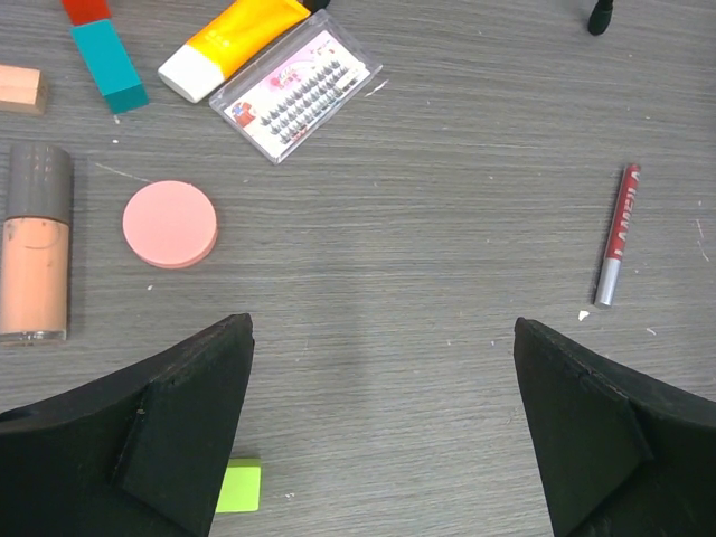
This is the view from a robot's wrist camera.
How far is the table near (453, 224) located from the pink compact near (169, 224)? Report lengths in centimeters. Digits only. 19.8
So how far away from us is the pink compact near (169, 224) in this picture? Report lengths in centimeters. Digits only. 30.9
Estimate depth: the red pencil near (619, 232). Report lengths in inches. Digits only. 15.0
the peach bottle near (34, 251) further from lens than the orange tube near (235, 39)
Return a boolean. false
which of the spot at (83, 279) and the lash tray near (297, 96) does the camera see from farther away lash tray near (297, 96)
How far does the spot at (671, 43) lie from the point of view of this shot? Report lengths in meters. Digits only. 0.451
